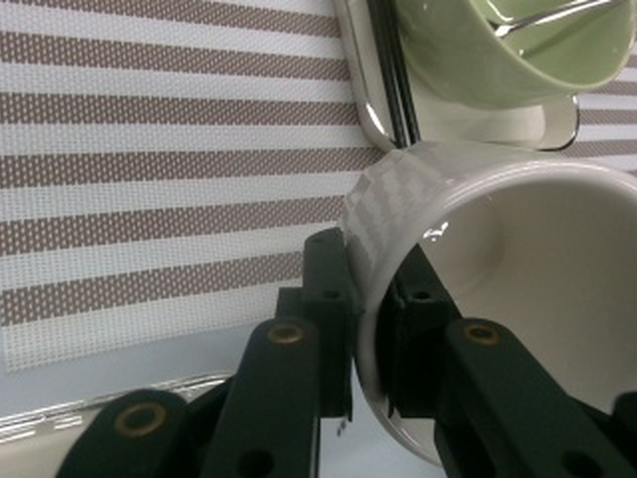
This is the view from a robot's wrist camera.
### Looking at this photo, what's the depth of the spot at pixel <592, 38>? Use centimetres.
21.7

### Say whether the spot at pixel <271, 218> sits closer to the lens than the spot at pixel <590, 20> does. Return a boolean.
True

### please estimate depth for the spot at pixel <213, 239>
Use centimetres.
17.0

### Give an estimate of the distance between the spot at pixel <213, 239> and the spot at pixel <590, 20>. Use centimetres.
21.8

### Can you tell how far the spot at pixel <162, 405> is from the camera? Use centimetres.
6.0

### Which of the spot at pixel <265, 373> and the spot at pixel <237, 44> is at the greater distance from the camera?
spot at pixel <237, 44>

